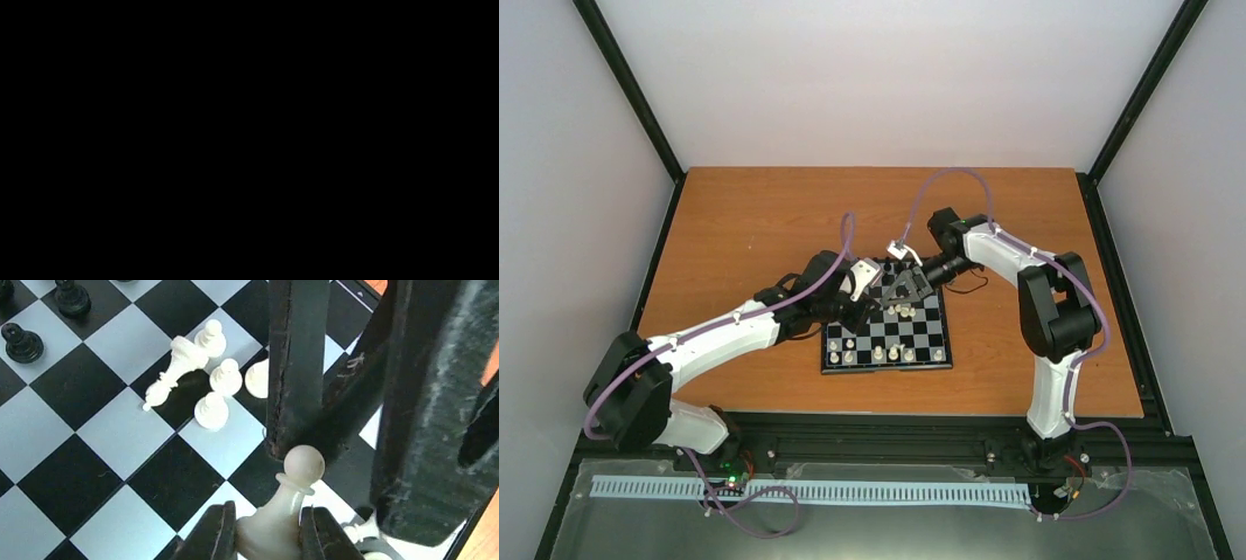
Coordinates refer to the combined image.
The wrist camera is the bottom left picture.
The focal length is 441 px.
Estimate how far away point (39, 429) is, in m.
0.195
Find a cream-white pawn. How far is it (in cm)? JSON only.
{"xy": [277, 523], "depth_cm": 8.5}
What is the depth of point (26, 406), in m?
0.197
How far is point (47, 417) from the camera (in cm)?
19.8
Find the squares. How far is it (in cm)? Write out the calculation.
Location: (25, 430)
Endpoints: (0, 409), (43, 459)
Size in pixels = sqrt((43 - 0)**2 + (459 - 409)**2) = 66 px
Real size ~ 3.0 cm
Distance = focal length * real size / size in pixels = 441 * 3.0 / 66 = 20.0 cm
